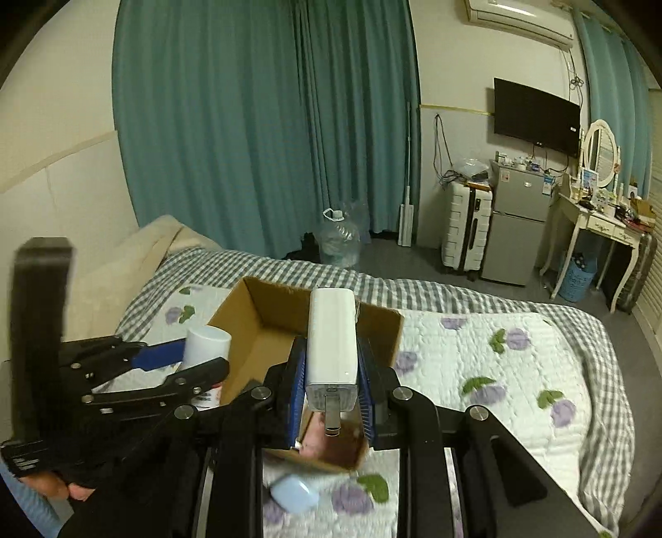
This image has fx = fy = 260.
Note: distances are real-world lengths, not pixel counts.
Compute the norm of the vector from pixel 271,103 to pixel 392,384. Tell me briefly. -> Best guess: 184.9cm.
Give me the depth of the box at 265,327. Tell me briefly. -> About 40.6cm from the camera.
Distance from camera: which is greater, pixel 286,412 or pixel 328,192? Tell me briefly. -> Pixel 328,192 is more distant.
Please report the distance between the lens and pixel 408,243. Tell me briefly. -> Roughly 210.0cm.
